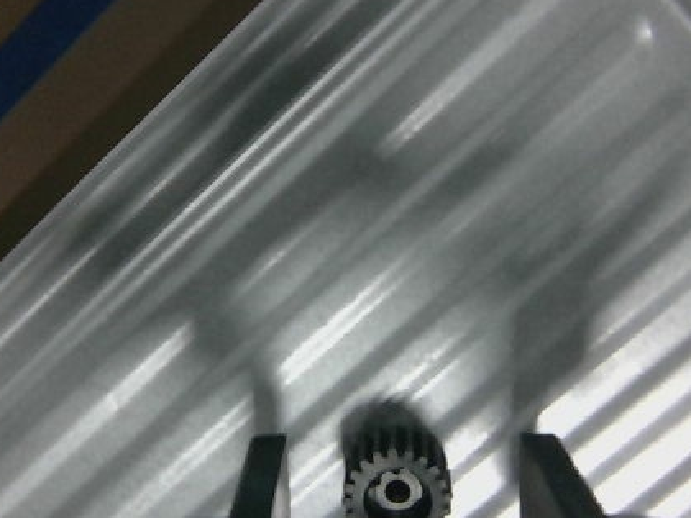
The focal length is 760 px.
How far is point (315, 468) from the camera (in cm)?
16.2
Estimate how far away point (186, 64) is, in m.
0.15
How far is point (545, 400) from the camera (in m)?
0.16
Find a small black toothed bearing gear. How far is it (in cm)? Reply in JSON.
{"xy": [396, 487], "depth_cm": 15.7}
